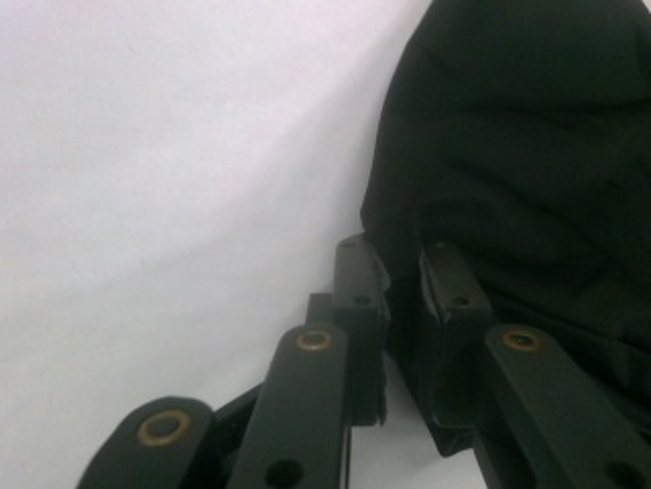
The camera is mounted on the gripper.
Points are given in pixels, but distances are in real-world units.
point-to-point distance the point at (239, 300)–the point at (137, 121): 0.055 m.
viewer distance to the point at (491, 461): 0.071 m.
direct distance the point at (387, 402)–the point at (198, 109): 0.094 m.
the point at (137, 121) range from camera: 0.121 m.
